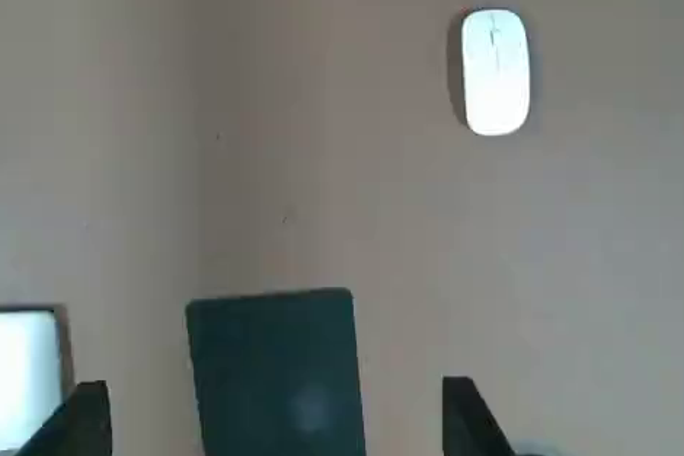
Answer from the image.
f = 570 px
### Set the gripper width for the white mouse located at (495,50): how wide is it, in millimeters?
58 millimeters.

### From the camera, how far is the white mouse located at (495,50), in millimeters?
499 millimeters.

